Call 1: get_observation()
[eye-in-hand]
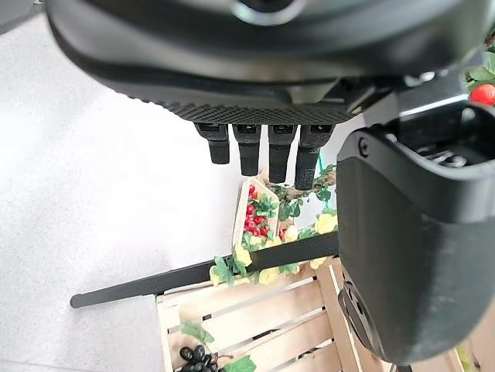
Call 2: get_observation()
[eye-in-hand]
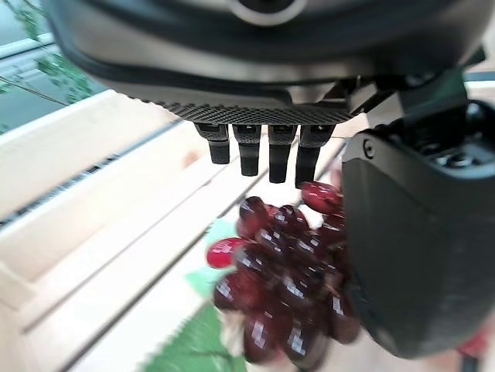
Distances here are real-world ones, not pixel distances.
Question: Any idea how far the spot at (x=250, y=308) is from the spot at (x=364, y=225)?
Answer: Looks like 78mm.

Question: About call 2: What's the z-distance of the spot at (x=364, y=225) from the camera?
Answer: Estimated at 76mm.

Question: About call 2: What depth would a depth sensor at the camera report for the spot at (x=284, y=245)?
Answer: Somewhere near 136mm.

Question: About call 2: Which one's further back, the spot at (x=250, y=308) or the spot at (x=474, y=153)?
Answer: The spot at (x=250, y=308), by depth.

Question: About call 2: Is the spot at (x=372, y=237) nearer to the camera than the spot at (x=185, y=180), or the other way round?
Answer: The spot at (x=372, y=237) is nearer.

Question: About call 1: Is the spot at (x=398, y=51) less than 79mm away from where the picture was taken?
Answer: Yes.

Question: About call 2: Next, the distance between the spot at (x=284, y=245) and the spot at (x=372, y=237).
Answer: About 68mm, straight-line.

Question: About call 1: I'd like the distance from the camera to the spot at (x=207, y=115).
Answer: It's about 80mm away.

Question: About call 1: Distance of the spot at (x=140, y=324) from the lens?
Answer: Close to 693mm.

